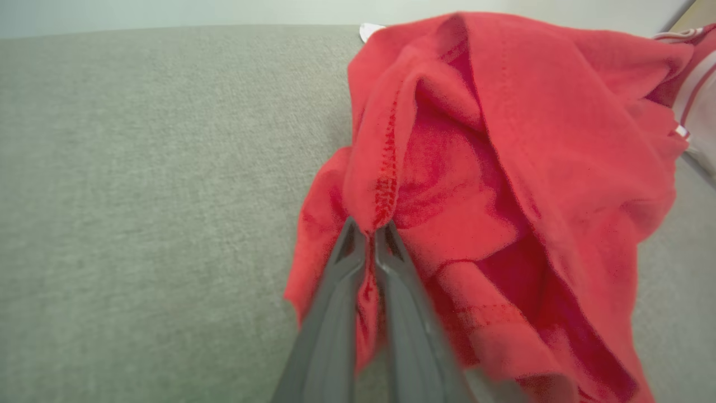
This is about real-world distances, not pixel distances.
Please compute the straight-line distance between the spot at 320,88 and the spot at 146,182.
About 10.4 cm, straight-line.
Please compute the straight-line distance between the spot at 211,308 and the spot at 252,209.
About 3.8 cm, straight-line.
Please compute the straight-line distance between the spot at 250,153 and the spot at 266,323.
About 7.3 cm, straight-line.
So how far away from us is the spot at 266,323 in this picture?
Looks like 8.4 cm.
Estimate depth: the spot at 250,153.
The spot at 250,153 sits about 11.9 cm away.
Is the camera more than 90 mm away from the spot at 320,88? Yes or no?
yes
